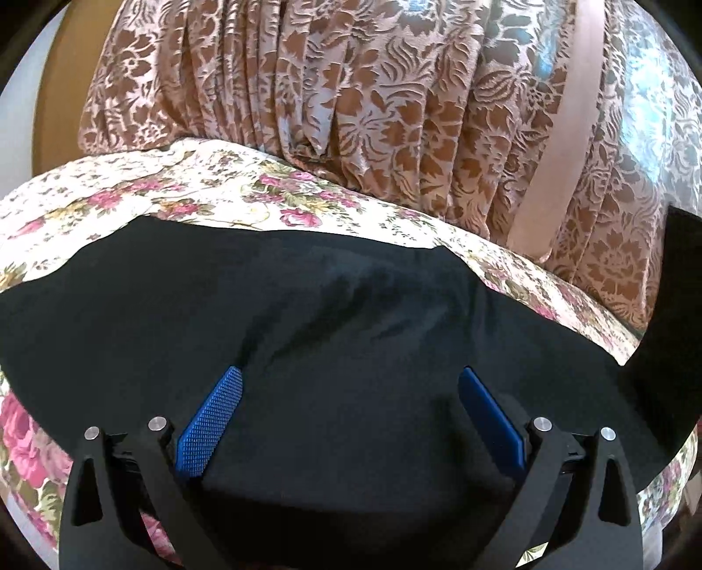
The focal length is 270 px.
How far off is the spot at pixel (145,307) from whoever took this picture? Answer: Around 5.3 inches.
what is distance of the spot at pixel (158,335) to the camera Answer: Around 4.9 inches.
the depth at the spot at pixel (164,174)? Answer: Around 13.1 inches.
How far from the camera would you say the spot at pixel (222,178) is? Answer: Around 14.7 inches.
Next: the spot at pixel (382,190) or the spot at pixel (490,159), which is closer to the camera? Answer: The spot at pixel (490,159).
